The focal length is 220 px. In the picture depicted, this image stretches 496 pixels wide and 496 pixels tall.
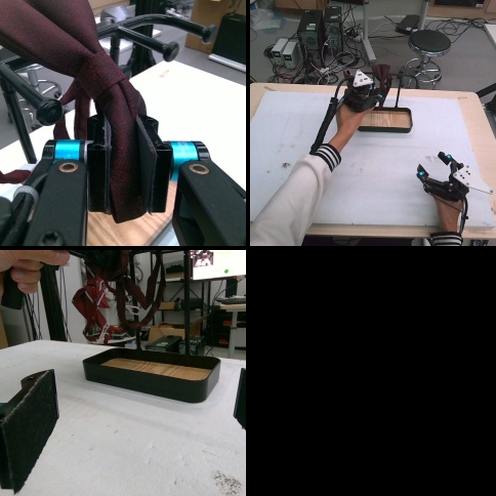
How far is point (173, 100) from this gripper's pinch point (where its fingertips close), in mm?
331

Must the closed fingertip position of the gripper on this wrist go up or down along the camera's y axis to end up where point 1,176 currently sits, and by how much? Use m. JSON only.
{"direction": "down", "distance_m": 0.021}

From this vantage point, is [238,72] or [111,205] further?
[238,72]

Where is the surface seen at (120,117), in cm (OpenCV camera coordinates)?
(-0.1, -0.2, 8.2)

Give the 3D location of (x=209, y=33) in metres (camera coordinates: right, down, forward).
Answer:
(0.061, -0.064, 0.166)

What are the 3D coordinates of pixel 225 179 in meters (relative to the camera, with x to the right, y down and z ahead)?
(0.029, 0.016, 0.066)

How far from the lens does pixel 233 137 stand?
0.355 m

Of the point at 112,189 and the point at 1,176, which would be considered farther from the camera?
the point at 1,176

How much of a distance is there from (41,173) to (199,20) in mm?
2218

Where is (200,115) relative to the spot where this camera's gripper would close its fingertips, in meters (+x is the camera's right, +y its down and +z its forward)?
(0.132, -0.020, 0.279)

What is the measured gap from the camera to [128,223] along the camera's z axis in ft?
0.778

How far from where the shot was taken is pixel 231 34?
185.1cm

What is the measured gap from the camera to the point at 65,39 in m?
0.082

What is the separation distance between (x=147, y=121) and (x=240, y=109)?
1.238 ft

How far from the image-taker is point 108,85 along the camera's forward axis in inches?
3.25

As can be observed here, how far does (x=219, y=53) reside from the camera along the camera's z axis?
6.520ft

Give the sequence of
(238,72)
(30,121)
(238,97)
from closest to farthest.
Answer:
(238,97), (30,121), (238,72)

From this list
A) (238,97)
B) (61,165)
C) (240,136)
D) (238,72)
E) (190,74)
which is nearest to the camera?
(61,165)

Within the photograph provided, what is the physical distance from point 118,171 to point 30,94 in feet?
0.175

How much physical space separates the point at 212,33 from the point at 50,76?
169.4cm

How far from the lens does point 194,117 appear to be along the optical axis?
38.9cm

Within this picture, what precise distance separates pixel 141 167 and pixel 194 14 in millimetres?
2206

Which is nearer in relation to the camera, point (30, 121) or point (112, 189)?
point (112, 189)

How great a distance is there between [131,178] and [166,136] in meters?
0.271

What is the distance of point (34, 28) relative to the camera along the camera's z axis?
0.262ft

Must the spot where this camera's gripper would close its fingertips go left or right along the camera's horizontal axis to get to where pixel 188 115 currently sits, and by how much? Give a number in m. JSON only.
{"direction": "right", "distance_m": 0.111}

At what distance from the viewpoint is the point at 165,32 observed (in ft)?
8.308
